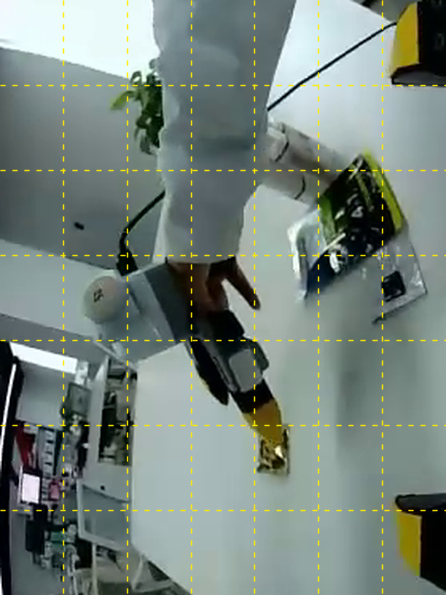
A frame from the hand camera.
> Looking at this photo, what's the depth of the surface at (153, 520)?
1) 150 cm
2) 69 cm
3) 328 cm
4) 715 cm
2) 69 cm
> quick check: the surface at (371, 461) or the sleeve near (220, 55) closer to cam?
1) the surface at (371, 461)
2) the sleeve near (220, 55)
2) the sleeve near (220, 55)
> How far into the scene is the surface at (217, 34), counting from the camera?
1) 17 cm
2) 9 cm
1) 17 cm
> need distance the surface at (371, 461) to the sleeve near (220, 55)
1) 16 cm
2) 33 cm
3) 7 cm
2) 33 cm
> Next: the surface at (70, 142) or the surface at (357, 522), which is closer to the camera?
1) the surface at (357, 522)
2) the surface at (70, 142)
1) the surface at (357, 522)
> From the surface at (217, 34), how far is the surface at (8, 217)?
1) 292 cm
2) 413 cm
2) 413 cm
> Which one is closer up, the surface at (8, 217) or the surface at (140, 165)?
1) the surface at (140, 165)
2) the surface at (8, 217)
1) the surface at (140, 165)
